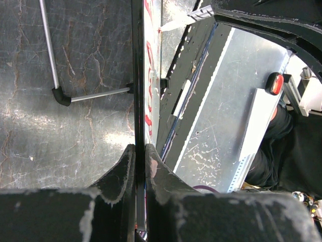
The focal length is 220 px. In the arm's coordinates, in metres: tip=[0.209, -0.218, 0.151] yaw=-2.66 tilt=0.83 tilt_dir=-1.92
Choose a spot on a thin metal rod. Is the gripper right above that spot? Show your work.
Thin metal rod: at (98, 94)
Spot straight below the gripper: (63, 103)
Gap right in the image ≈ 0.044 m
Gap up in the image ≈ 0.004 m
Image right, in the arm's axes = (cos(yaw), sin(yaw)) = (cos(-2.66), sin(-2.66)) = (-0.886, -0.463)
Image up, in the arm's axes = (-sin(yaw), cos(yaw)) = (0.463, -0.886)
Move = gap right × image right + gap up × image up = 0.044 × (-0.886, -0.463) + 0.004 × (0.463, -0.886) = (-0.037, -0.024) m
Goal = tip + move = (0.209, -0.218) + (-0.037, -0.024) = (0.172, -0.242) m
Distance to move = √((-0.037)² + (-0.024)²) = 0.044 m
Lined up (within 0.02 m)? 0.044 ≥ 0.02, so no
